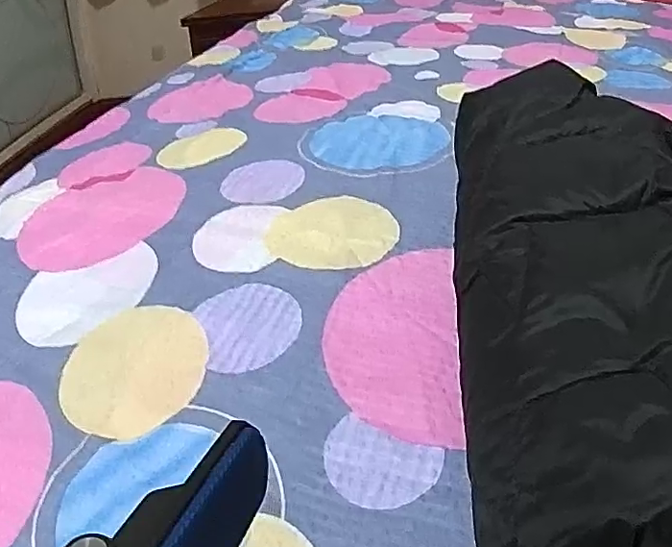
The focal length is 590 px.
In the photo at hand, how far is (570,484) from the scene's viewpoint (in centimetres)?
17.0

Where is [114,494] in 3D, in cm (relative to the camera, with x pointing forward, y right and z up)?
(27.0, -11.7, -10.7)

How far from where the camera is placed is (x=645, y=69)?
0.70m

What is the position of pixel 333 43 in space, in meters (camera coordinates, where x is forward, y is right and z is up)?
(0.902, -0.017, 0.364)

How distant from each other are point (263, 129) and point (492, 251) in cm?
40.9

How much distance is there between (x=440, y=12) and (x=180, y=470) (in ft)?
3.30

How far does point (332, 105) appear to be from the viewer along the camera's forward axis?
662 mm

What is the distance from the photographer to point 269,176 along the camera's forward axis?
1.704ft

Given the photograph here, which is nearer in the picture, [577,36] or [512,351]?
[512,351]

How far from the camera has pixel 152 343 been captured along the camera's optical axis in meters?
0.36

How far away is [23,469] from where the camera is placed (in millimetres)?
286

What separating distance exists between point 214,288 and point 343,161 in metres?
0.20

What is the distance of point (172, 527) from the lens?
0.08 metres

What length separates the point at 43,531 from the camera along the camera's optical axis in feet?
0.83

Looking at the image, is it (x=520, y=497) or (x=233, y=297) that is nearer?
(x=520, y=497)

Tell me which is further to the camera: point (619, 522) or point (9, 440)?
point (9, 440)

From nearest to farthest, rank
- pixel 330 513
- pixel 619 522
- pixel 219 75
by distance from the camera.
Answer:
pixel 619 522
pixel 330 513
pixel 219 75

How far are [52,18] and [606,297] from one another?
98.90 inches

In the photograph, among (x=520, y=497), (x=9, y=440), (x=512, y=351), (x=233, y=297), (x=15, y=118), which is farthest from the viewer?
(x=15, y=118)

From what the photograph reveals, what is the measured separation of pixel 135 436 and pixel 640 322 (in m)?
0.26

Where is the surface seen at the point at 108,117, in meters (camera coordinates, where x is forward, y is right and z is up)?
(0.726, -0.309, 0.198)

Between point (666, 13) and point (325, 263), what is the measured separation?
3.451 feet

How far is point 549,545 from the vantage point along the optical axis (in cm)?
16.4
